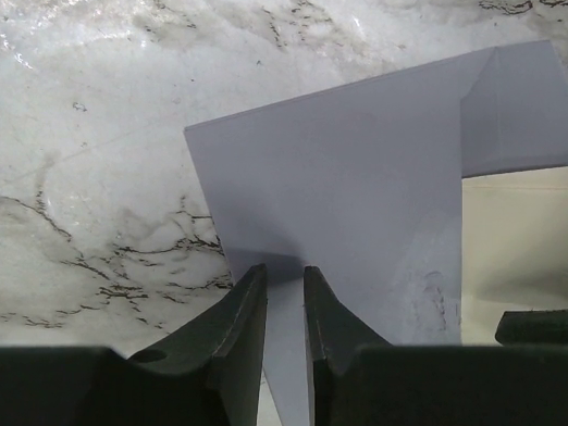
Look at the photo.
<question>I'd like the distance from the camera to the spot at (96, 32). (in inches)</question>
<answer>It's about 4.7 in away.</answer>
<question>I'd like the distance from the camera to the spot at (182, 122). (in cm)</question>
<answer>Maybe 13.2 cm.</answer>
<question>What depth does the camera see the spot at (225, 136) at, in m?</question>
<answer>Depth: 0.136 m.</answer>
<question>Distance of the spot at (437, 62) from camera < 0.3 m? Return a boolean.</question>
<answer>True</answer>
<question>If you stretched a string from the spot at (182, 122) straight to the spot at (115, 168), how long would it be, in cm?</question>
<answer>It comes to 2.5 cm.</answer>
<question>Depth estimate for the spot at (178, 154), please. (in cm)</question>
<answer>The camera is 13.5 cm from the spot at (178, 154).</answer>
